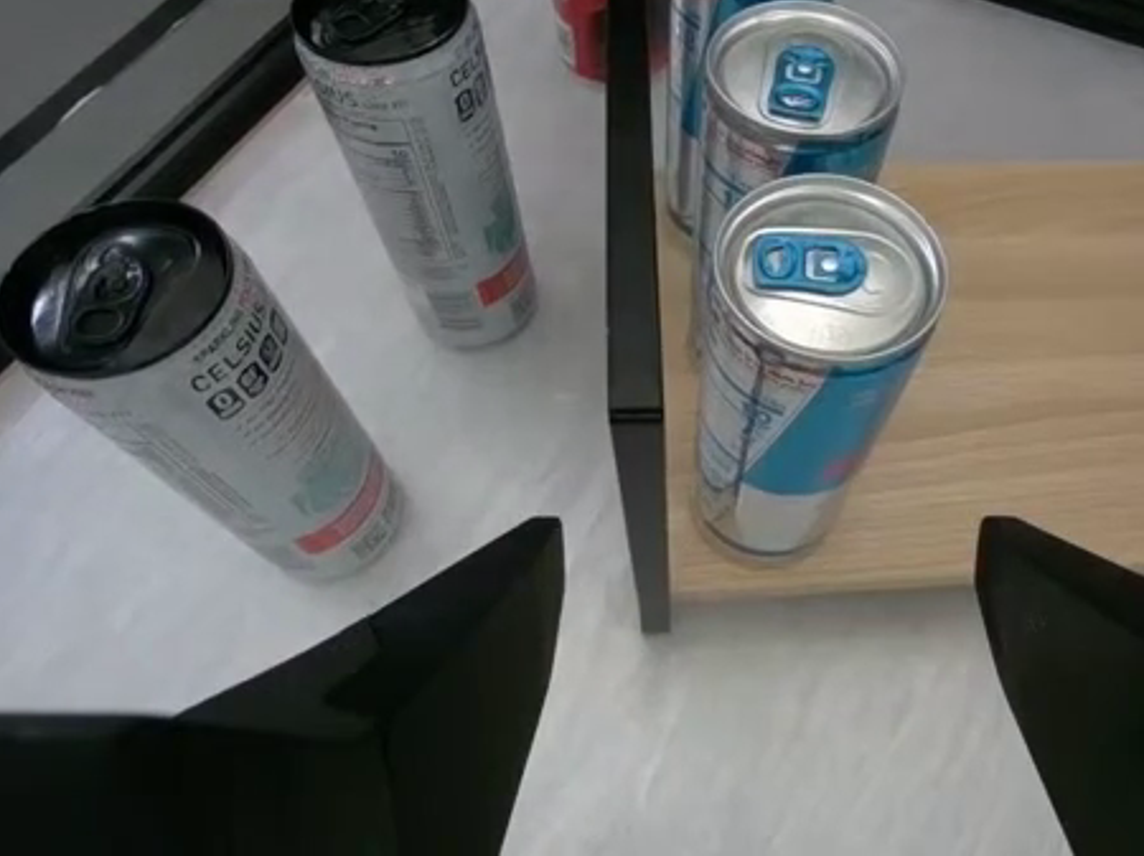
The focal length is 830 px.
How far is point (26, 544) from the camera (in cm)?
32.8
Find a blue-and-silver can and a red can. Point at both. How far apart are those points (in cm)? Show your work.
Blue-and-silver can: at (830, 262), depth ≈ 18.2 cm
Red can: at (583, 6), depth ≈ 42.0 cm
Gap in the image plane ≈ 19.3 cm
Depth gap = 42.0 - 18.2 = 23.8 cm
Distance = sqrt(gap in the image plane^2 + depth gap^2) = sqrt(19.3^2 + 23.8^2) = 30.6 cm
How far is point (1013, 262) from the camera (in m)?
0.351
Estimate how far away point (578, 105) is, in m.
0.460
